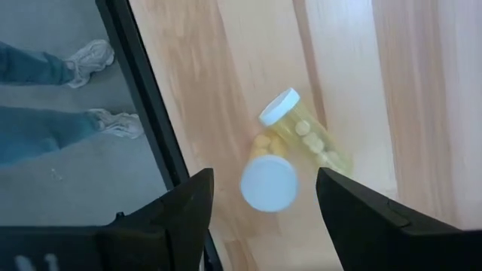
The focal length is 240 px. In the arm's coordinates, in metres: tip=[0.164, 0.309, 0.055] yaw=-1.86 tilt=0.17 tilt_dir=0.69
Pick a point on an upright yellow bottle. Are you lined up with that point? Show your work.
Upright yellow bottle: pixel (269, 183)
Going straight down, the gripper lands at: (266, 177)
Offset right in the picture ≈ 0.002 m
Offset up in the picture ≈ -0.003 m
Picture right, in the arm's axes = (cos(yaw), sin(yaw)) = (cos(-1.86), sin(-1.86)) = (-0.285, -0.958)
Picture up, in the arm's axes = (-sin(yaw), cos(yaw)) = (0.958, -0.285)
Move = offset right × picture right + offset up × picture up = 0.002 × (-0.285, -0.958) + (-0.003) × (0.958, -0.285) = (-0.003, -0.001) m
Target = tip + move = (0.164, 0.309) + (-0.003, -0.001) = (0.161, 0.308) m
Length of the move = √((-0.003)² + (-0.001)²) = 0.003 m
Lined up (within 0.02 m)? 0.003 < 0.02, so yes
